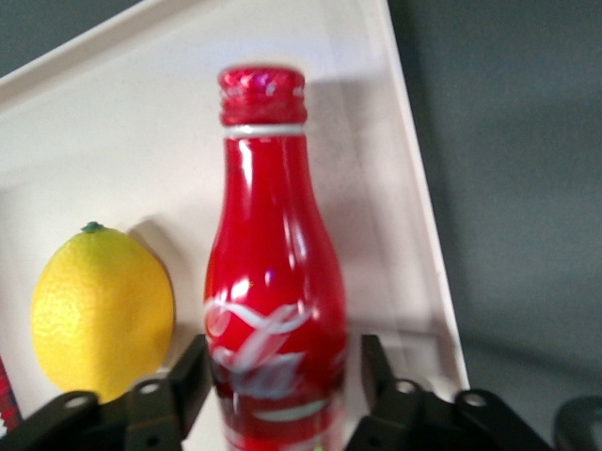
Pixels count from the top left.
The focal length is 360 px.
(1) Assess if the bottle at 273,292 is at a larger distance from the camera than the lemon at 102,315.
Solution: No.
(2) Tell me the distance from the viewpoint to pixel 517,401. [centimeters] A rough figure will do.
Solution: Around 14 centimeters.
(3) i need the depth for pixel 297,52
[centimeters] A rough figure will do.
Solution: Around 14 centimeters.
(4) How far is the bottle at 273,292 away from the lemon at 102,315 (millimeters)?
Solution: Around 78 millimeters.
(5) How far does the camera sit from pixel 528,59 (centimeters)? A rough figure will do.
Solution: Around 12 centimeters.
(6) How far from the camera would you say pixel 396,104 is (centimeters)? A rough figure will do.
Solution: Around 13 centimeters.
